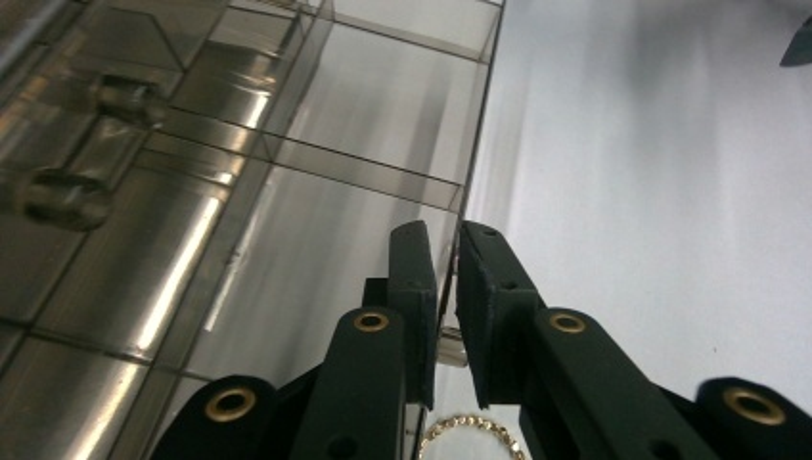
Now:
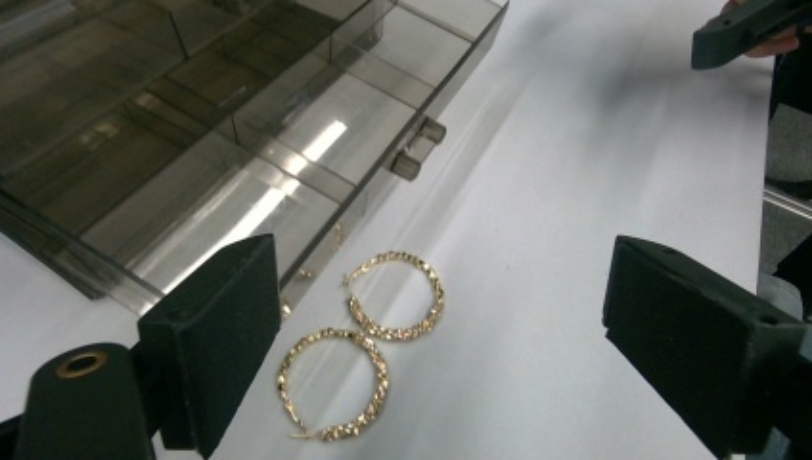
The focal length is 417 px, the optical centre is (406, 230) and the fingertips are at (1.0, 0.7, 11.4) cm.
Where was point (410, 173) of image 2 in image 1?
[464, 359]
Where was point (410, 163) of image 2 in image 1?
[457, 352]
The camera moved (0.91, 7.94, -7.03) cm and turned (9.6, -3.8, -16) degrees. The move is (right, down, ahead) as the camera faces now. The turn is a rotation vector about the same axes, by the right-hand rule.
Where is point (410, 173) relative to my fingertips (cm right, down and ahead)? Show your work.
In image 1: (464, 359)
Lens distortion: small
Corrected for the turn = (464, 359) rotated by (-9.6, 3.8, 16) degrees = (446, 458)
Shift in y = 458 - 173 = 285 px
Pixels from centre = 458 - 230 = 228 px
Depth = (focal length * move down - pixels from centre * move ahead) / shift = (417 * 7.94 - 228 * (-7.03)) / 285 = (3310.98 - (-1602.84)) / 285 = 4913.82 / 285 = 17.2 cm
Right of the camera = (x - centre x) * depth / focal length = (410 - 406) * 17.2 / 417 = 0.2 cm
Down from the camera = (y - centre y) * depth / focal length = (173 - 230) * 17.2 / 417 = -2.4 cm
From the fingertips = (right, down, depth) - fingertips = (0.2, -2.4, 17.2) - (1.0, 0.7, 11.4) = (-0.8, -3.1, 5.8) cm
Is that point where the fingertips would close? no
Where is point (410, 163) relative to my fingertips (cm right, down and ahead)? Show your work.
In image 1: (457, 352)
Lens distortion: small
Corrected for the turn = (457, 352) rotated by (-9.6, 3.8, 16) degrees = (441, 447)
Shift in y = 447 - 163 = 284 px
Pixels from centre = 447 - 230 = 217 px
Depth = (focal length * move down - pixels from centre * move ahead) / shift = (417 * 7.94 - 217 * (-7.03)) / 284 = (3310.98 - (-1525.51)) / 284 = 4836.49 / 284 = 17.0 cm
Right of the camera = (x - centre x) * depth / focal length = (410 - 406) * 17.0 / 417 = 0.2 cm
Down from the camera = (y - centre y) * depth / focal length = (163 - 230) * 17.0 / 417 = -2.7 cm
From the fingertips = (right, down, depth) - fingertips = (0.2, -2.7, 17.0) - (1.0, 0.7, 11.4) = (-0.8, -3.4, 5.6) cm
Is that point where the fingertips would close? no
